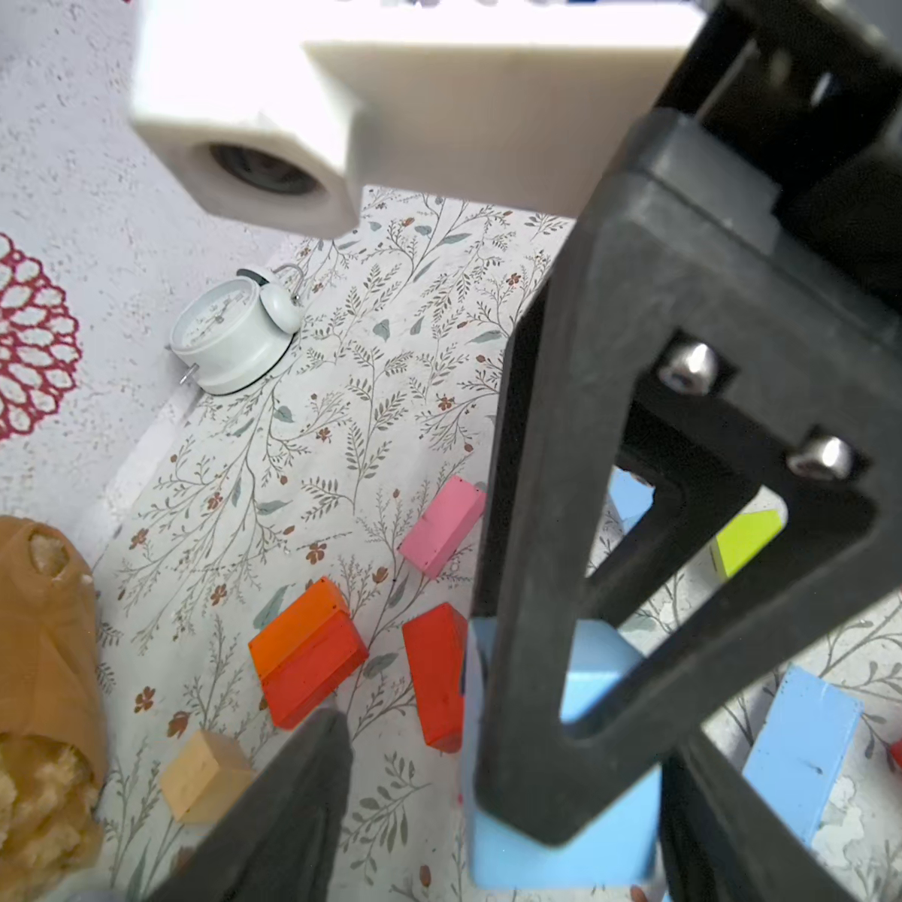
1. The light blue building block seen at column 607, row 856 is to the right of the end effector, true? Return a boolean.
true
2. Find the depth of the light blue building block seen at column 607, row 856. I need it in cm.
about 7.9 centimeters
